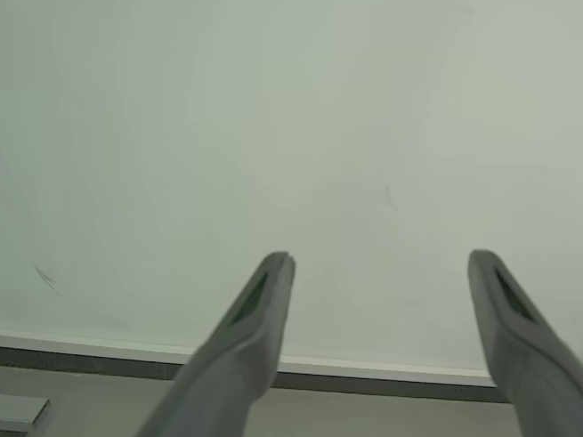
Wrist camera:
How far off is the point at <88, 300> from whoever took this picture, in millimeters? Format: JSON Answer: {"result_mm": 694}
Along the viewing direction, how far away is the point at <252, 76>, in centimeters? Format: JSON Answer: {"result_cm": 53.0}
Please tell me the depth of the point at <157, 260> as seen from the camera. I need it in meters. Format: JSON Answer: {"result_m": 0.653}
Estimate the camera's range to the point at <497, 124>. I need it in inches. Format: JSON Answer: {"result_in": 20.4}
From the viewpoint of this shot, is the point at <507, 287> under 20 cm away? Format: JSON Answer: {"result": true}
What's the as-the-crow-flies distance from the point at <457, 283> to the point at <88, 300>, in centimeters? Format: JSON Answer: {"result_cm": 55.1}
